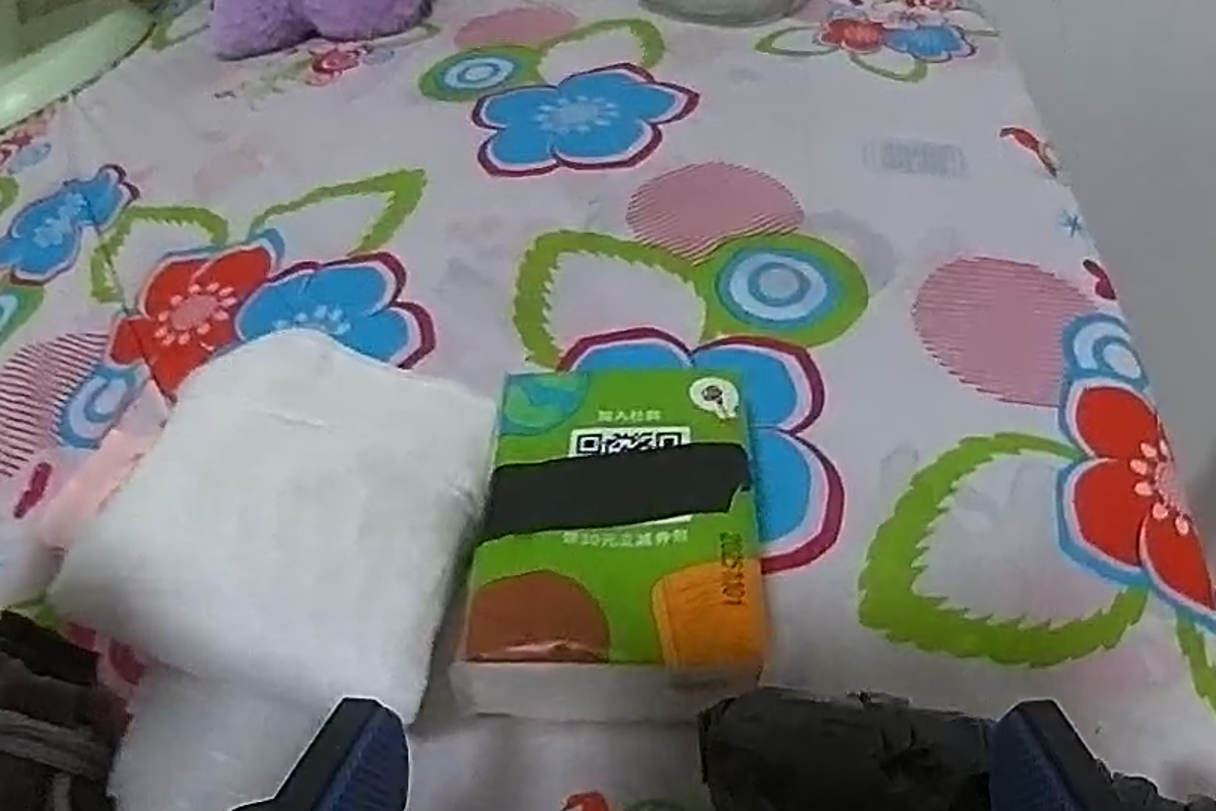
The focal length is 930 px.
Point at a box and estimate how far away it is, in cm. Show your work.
Position in the image: (614, 565)
Edges: (476, 545), (758, 545)
Size in pixels = 758 − 476 = 282 px
True size ≈ 5.2 cm
Depth = focal length × true size / size in pixels = 930 × 5.2 / 282 = 17.1 cm
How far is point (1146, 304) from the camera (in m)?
0.65
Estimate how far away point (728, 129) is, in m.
0.32
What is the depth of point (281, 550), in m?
0.16
